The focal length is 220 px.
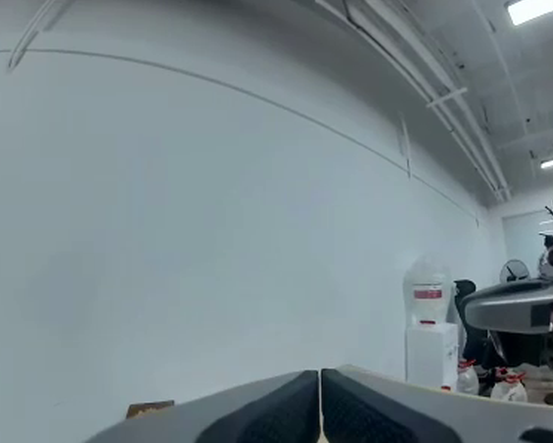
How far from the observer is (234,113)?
104.8 cm

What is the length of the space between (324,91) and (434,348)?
1892 mm

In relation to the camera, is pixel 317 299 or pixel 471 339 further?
pixel 471 339

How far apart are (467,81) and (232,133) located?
3.367 metres

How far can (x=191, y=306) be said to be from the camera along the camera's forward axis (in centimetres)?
74.2

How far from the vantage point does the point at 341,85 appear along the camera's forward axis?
1589mm

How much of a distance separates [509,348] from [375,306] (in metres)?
1.167

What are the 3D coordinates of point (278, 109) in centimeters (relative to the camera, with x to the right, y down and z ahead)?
(-0.1, -61.6, 119.2)

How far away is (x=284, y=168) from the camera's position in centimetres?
110.5

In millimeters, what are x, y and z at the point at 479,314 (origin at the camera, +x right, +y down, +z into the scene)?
(173, 76, 133)

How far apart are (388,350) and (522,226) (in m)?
4.557

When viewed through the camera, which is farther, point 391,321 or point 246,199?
point 391,321

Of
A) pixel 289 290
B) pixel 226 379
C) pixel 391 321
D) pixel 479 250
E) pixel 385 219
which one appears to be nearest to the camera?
pixel 226 379

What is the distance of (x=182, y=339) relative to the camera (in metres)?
0.693

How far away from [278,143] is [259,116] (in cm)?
17.0

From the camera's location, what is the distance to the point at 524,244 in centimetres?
277.2

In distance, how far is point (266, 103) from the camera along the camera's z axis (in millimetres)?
1162

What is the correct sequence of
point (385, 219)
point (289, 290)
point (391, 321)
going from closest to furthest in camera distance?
point (289, 290), point (391, 321), point (385, 219)

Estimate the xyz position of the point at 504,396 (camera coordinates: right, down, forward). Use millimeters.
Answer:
(1313, 1000, 639)

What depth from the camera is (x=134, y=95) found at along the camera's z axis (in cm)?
82.9

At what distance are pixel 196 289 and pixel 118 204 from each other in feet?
1.318

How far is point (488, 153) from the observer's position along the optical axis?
2.098m

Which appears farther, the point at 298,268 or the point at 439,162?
the point at 439,162
